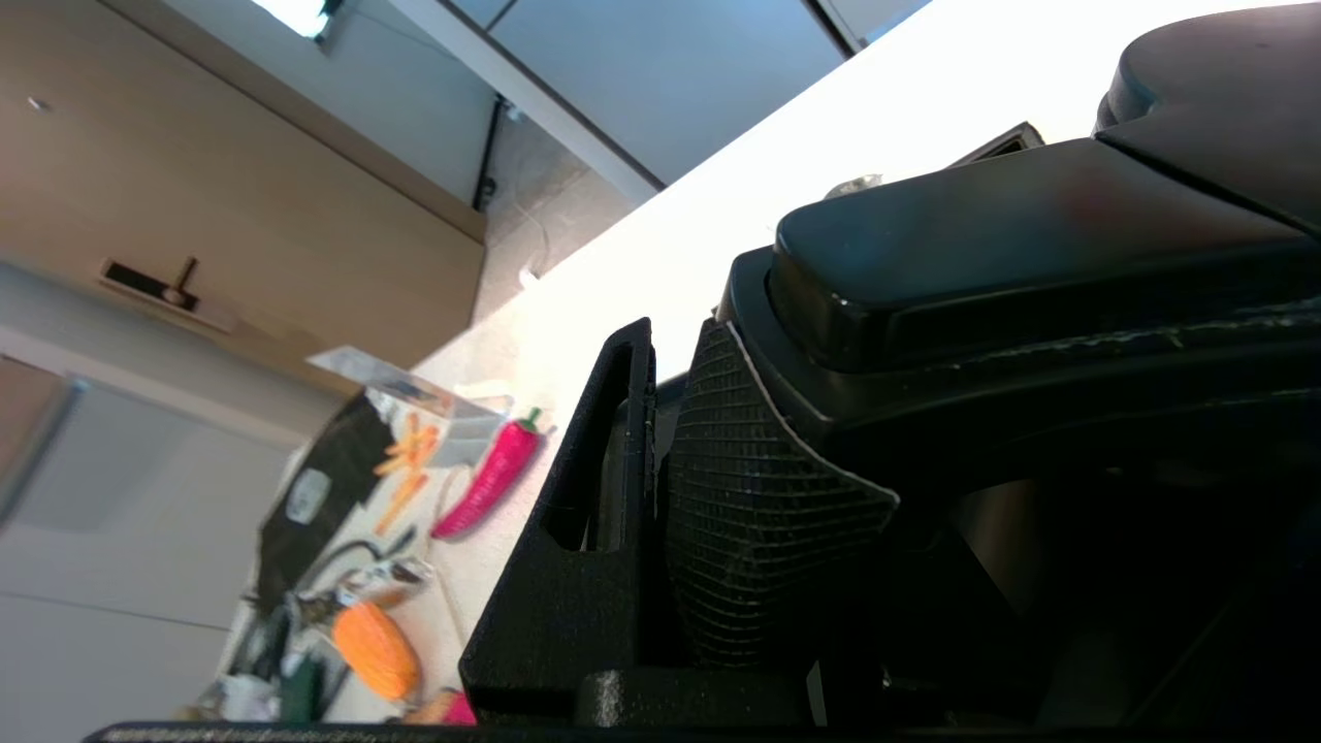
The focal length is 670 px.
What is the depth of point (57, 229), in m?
1.903
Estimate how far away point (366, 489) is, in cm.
79.9
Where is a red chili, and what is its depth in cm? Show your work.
Location: (516, 442)
Edges: (451, 537), (540, 410)
Apparent size = sqrt((540 - 451)^2 + (537 - 410)^2) = 155 px
Actual size: about 14.3 cm
Depth = focal length * actual size / apparent size = 670 * 14.3 / 155 = 61.8 cm
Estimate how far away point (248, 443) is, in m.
1.970
